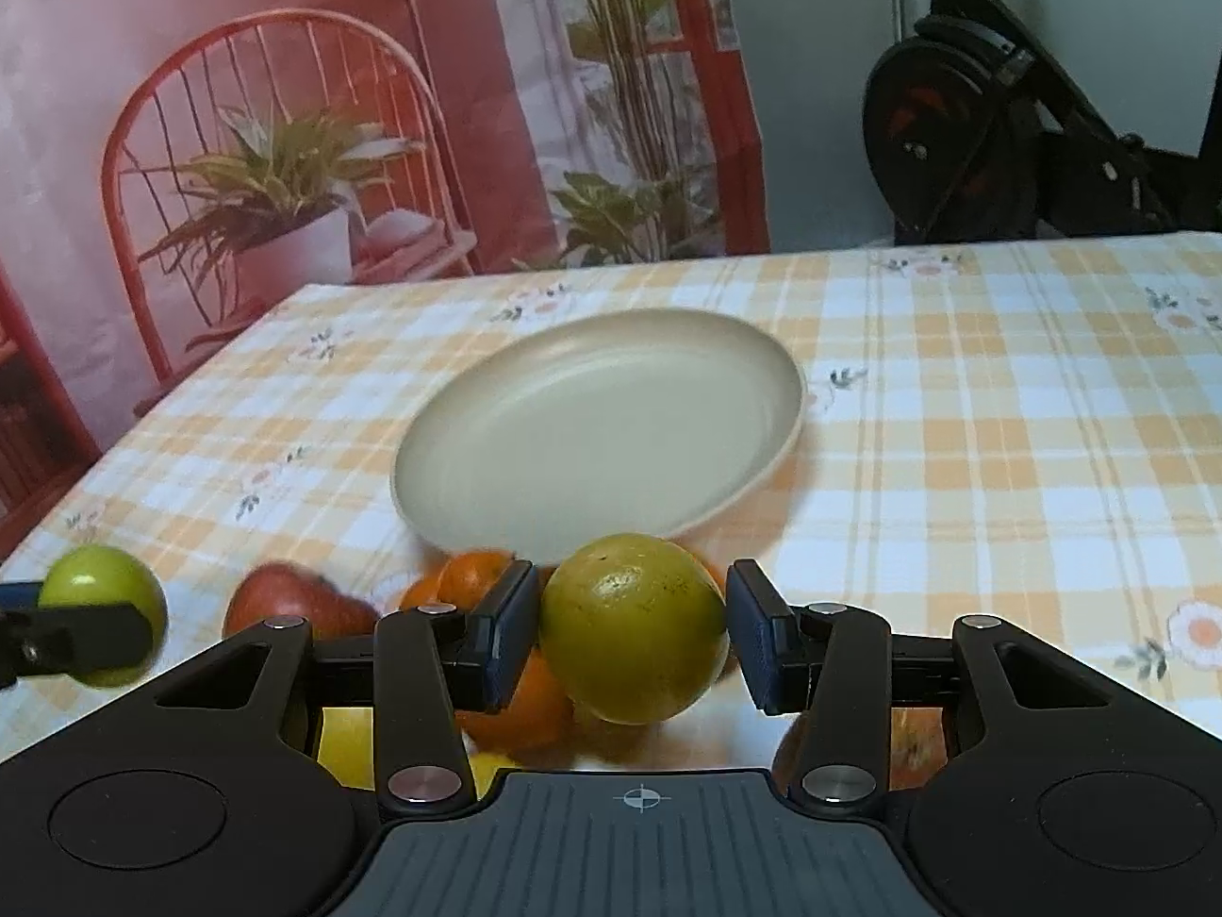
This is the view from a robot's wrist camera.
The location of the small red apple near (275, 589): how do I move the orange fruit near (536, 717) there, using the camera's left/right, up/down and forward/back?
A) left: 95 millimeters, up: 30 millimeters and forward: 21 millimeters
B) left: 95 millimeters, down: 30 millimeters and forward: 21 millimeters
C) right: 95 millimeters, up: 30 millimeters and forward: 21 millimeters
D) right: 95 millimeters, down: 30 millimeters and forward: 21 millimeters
A
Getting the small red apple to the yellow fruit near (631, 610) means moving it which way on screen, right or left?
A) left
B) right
B
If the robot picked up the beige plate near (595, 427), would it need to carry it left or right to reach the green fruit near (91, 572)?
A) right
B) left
B
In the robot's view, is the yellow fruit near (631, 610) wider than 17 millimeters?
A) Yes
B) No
A
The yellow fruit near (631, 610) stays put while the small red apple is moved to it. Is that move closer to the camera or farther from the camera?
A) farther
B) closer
B
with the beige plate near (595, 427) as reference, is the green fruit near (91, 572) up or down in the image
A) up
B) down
B
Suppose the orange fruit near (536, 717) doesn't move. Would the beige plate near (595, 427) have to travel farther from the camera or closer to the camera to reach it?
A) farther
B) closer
B
